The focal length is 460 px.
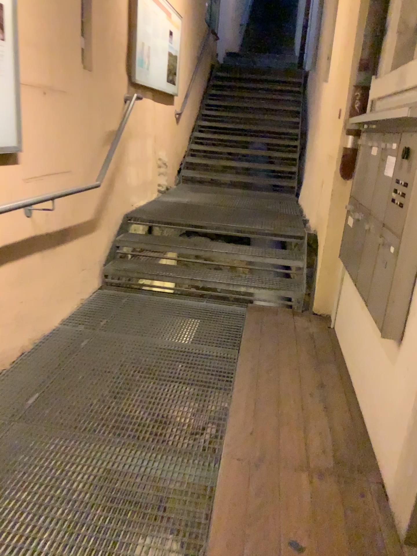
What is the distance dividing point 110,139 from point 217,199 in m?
1.51

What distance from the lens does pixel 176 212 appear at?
4.35m

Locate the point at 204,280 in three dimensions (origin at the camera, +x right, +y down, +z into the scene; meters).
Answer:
(-0.03, 0.07, 3.70)

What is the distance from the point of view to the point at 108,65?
3.57 meters

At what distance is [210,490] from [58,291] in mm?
1771

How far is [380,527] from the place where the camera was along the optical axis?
163cm

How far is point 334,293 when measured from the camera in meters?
3.31

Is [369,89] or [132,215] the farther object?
[132,215]

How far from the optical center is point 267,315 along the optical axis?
346cm

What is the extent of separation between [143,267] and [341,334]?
1711 mm

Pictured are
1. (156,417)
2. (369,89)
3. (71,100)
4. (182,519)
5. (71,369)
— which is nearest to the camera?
(182,519)

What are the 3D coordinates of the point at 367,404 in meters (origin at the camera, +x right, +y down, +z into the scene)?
(0.77, 0.64, 2.22)

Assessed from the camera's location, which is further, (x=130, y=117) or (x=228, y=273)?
(x=130, y=117)

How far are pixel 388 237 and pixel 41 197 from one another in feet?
6.00

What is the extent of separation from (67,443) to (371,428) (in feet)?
4.45

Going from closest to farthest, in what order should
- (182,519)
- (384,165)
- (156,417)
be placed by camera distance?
(182,519) → (384,165) → (156,417)

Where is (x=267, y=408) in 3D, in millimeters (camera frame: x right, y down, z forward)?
(297, 681, 2297)

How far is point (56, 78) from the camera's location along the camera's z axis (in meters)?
2.80

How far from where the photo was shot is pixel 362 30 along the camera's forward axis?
2900mm

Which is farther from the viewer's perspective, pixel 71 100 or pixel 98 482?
pixel 71 100

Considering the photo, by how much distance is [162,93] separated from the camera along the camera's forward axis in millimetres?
4973

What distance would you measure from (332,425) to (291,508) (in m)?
0.60

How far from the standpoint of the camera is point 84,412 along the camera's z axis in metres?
2.16
